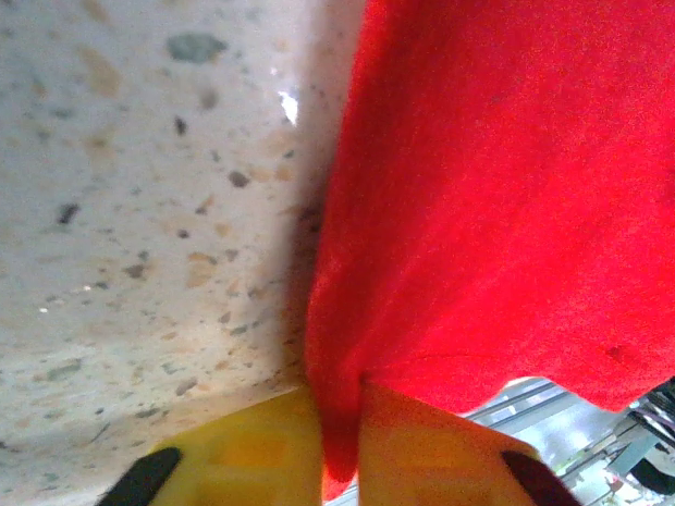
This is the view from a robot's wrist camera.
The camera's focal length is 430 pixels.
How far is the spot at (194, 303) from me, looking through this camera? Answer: 5.5 centimeters.
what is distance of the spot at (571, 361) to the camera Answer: 13.7 centimeters.
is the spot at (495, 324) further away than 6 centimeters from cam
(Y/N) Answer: Y.
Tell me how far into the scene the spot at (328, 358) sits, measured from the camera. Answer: 7.2 centimeters.
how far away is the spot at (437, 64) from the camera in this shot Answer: 4.7 centimeters.
